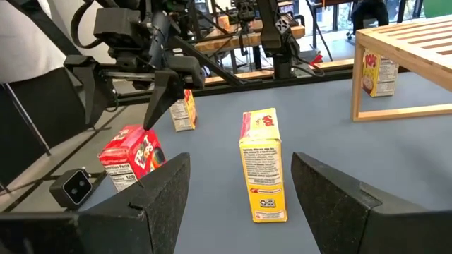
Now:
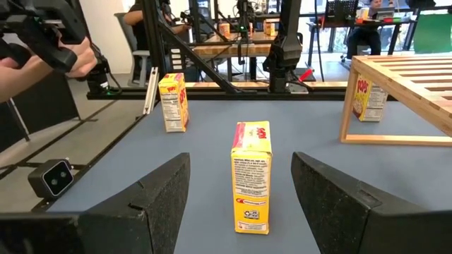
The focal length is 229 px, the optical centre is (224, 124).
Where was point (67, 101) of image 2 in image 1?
[80, 113]
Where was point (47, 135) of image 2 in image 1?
[66, 147]
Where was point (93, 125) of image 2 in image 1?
[108, 133]
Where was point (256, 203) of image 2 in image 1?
[271, 191]
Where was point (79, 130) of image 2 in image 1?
[95, 140]
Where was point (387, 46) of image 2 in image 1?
[395, 16]
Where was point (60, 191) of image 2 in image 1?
[81, 199]
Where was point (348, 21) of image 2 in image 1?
out of view
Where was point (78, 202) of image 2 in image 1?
hidden
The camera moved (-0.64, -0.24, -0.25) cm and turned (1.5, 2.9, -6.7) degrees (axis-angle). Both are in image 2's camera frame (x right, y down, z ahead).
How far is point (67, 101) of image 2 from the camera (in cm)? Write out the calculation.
In image 1: (80, 113)
Lens distortion: small
Corrected for the turn = (80, 113) rotated by (-1.5, -2.9, 6.7) degrees = (66, 101)
Shift in x = 66 - 67 = -1 px, too small to triangulate
Estimated depth ~ 270.2 cm
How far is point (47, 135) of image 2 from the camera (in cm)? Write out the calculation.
In image 1: (66, 147)
Lens distortion: small
Corrected for the turn = (66, 147) rotated by (-1.5, -2.9, 6.7) degrees = (46, 134)
Shift in x = 46 - 47 = -1 px, too small to triangulate
Estimated depth ~ 245.0 cm
